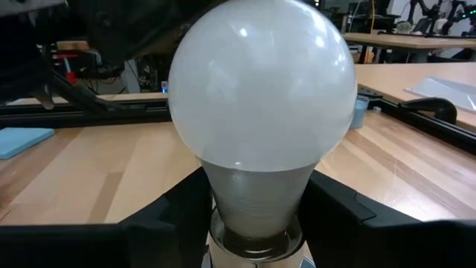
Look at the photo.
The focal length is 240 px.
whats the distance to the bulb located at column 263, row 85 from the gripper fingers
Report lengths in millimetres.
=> 64
